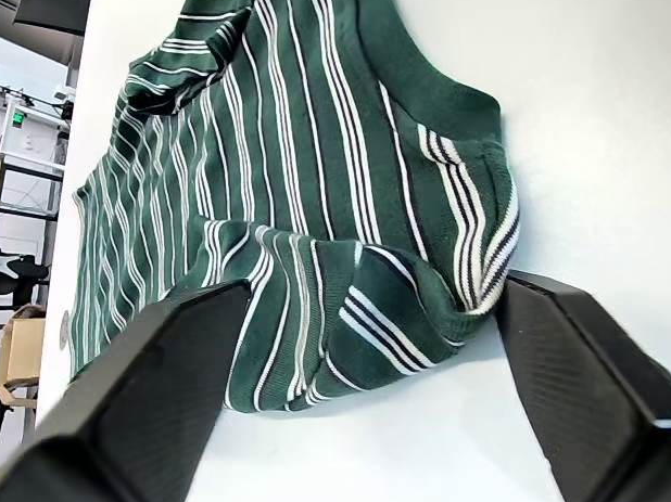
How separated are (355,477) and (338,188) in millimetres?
116

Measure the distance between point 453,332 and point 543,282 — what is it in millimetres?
27

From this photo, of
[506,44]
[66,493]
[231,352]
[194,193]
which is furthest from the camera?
[194,193]

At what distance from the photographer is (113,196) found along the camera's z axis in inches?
14.26

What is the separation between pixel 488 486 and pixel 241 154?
194mm

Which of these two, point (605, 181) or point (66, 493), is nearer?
point (66, 493)

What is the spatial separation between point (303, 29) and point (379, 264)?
0.480 feet

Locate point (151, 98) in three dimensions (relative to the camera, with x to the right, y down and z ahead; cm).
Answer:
(-15.3, -12.7, 28.9)

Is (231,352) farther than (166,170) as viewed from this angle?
No

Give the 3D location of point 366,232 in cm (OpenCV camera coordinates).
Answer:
(1.2, -0.7, 12.5)

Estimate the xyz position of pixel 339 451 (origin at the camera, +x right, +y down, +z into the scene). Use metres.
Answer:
(0.002, 0.083, 0.131)

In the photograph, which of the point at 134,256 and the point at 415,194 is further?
the point at 134,256

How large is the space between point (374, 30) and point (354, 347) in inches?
5.14

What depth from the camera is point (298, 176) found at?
0.159 meters

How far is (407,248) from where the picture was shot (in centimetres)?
11.0

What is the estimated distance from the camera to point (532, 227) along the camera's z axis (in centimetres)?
9.8

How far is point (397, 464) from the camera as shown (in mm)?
113

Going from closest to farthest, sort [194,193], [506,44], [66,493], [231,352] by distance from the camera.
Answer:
1. [66,493]
2. [231,352]
3. [506,44]
4. [194,193]

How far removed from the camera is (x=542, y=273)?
9.5 cm

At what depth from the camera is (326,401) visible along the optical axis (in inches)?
5.67

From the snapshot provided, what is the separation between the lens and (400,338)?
10.0 centimetres

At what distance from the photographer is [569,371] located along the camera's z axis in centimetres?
5.9
